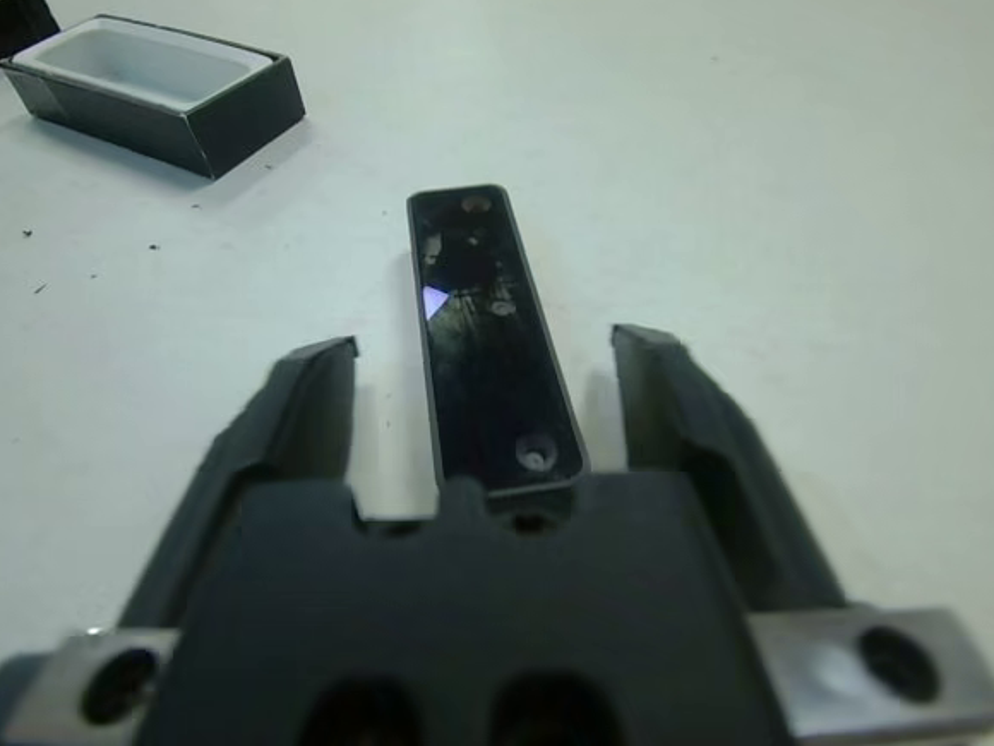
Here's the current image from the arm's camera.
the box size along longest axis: 11.0 centimeters
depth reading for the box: 16.4 centimeters
